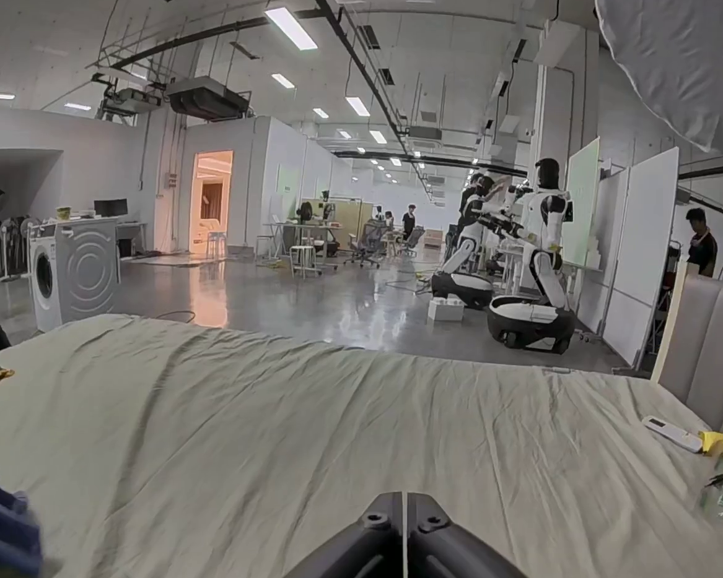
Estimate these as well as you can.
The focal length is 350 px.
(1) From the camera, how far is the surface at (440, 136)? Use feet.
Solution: It's roughly 23.4 feet from the lens.
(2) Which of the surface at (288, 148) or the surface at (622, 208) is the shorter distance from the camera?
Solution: Should be the surface at (622, 208).
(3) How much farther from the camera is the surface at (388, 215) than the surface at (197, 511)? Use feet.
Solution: 21.1 feet.
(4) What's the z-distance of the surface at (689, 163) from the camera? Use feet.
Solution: Somewhere near 17.0 feet.
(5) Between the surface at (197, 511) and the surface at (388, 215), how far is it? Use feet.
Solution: Best guess: 21.9 feet.
